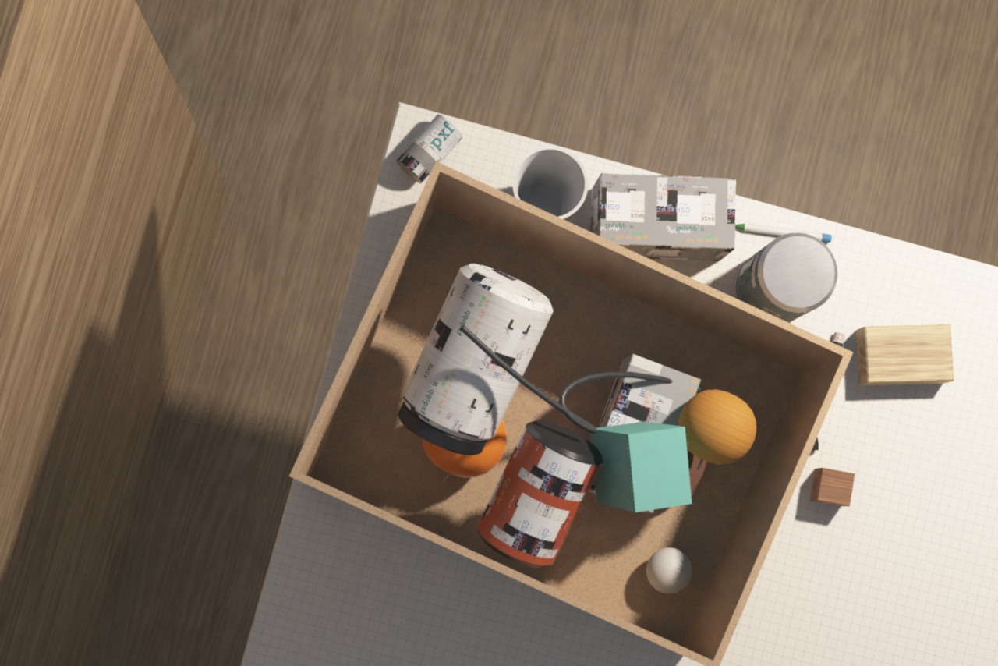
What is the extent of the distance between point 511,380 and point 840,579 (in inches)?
16.06

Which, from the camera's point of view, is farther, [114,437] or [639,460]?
[114,437]

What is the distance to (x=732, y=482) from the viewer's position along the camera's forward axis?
5.395 ft

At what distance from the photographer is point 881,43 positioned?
8.495 feet

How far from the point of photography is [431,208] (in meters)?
1.61

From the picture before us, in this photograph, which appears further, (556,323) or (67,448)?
(67,448)

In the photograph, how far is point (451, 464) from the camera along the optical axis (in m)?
1.56

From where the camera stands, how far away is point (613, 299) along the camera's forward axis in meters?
1.66

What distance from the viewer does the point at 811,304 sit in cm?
155.9

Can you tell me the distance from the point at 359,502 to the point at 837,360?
43.7 cm

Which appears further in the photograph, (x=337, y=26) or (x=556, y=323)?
(x=337, y=26)

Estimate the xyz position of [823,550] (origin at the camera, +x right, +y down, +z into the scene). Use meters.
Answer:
(0.312, 0.209, 1.645)

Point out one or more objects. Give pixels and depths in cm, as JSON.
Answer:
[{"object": "battery", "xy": [429, 148], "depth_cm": 163.2}, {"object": "can", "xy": [788, 276], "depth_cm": 156.1}]

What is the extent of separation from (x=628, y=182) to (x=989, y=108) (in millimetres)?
1187

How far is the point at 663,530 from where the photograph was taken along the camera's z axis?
1.64 meters

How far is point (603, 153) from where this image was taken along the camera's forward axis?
2544 mm

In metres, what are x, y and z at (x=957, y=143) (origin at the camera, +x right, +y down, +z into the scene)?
(0.689, -0.286, 2.579)

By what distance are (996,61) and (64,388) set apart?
154.2 centimetres
